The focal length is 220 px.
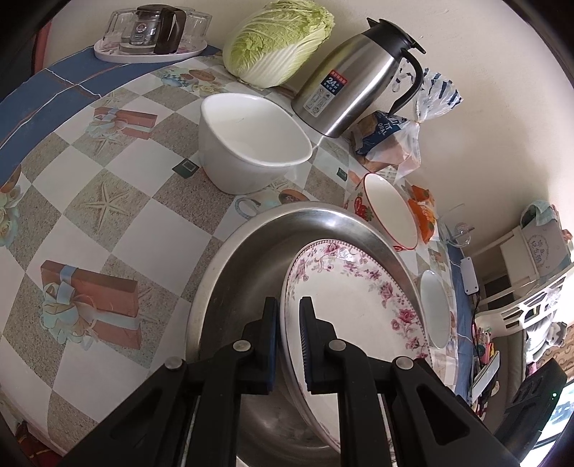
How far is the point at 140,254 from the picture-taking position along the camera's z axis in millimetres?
142

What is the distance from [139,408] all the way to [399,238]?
0.300 meters

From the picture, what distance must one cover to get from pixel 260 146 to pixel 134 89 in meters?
0.213

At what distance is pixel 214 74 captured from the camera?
0.962 feet

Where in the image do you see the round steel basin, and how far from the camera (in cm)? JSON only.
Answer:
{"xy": [230, 259], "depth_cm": 11.8}

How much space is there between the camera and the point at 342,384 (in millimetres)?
61

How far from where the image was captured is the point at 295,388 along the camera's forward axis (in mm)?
82

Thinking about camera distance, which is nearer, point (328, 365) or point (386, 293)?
point (328, 365)

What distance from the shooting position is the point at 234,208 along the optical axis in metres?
0.206

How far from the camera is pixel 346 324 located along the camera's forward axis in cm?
17.0

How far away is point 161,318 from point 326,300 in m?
0.127

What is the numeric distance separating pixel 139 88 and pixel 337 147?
358mm

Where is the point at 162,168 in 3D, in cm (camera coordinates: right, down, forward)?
(-11.9, -7.5, 17.9)

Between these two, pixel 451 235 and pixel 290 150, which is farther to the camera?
pixel 451 235

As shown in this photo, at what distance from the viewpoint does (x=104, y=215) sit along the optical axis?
0.133 meters

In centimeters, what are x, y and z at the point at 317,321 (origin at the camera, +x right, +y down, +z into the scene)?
(1.5, 3.5, 9.9)

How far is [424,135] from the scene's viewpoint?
0.428 metres

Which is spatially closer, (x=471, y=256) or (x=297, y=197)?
(x=297, y=197)
